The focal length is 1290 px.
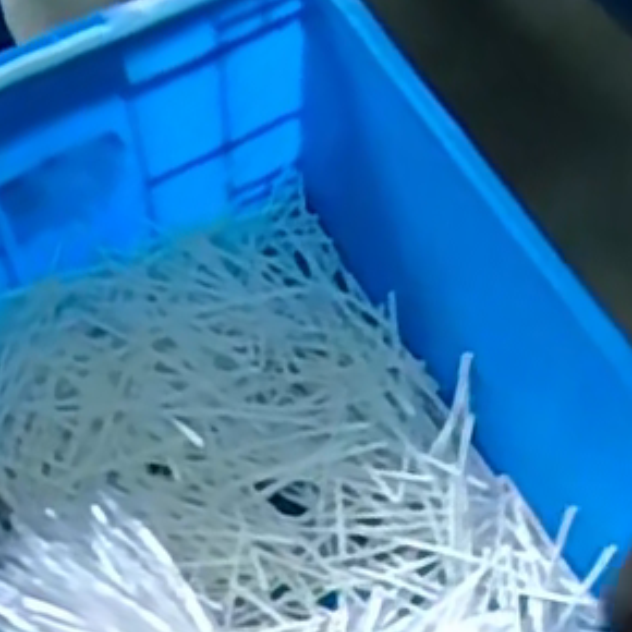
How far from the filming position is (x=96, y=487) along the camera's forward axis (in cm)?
86.2

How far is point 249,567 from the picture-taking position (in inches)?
33.64

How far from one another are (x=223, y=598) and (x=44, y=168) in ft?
1.020

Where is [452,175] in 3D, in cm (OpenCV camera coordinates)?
(7.9, -8.1, 76.5)

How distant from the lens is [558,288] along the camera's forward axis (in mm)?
712

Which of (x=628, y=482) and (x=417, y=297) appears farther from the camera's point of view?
(x=417, y=297)

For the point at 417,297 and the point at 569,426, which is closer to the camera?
the point at 569,426

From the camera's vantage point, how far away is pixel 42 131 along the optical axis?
2.723 feet

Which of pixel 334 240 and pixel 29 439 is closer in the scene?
pixel 29 439

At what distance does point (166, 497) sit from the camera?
0.866 meters

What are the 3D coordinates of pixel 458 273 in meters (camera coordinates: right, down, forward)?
(0.089, -0.026, 0.814)

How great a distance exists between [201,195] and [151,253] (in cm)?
5.8

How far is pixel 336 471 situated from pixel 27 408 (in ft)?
0.704

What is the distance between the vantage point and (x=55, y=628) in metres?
0.754

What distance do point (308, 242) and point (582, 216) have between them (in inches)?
22.67

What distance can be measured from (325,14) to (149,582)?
14.69 inches

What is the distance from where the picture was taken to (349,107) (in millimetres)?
858

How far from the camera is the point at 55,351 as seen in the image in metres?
0.873

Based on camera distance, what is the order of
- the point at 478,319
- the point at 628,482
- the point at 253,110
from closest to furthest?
the point at 628,482, the point at 478,319, the point at 253,110

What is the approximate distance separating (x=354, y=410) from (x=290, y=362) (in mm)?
59

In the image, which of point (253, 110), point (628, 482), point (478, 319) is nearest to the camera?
point (628, 482)

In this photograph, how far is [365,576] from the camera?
0.861m

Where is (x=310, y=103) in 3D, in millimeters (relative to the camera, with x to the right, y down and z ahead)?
(-4, -146, 907)
